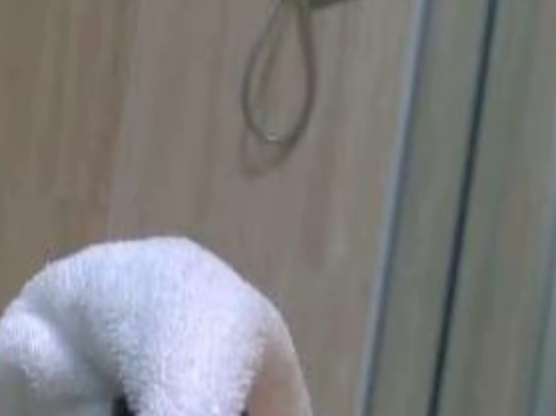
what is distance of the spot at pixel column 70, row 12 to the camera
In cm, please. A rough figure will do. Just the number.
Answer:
124
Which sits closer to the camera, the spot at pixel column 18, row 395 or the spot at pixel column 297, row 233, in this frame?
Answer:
spot at pixel column 18, row 395
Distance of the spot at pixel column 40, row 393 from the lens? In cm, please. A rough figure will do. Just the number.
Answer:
20
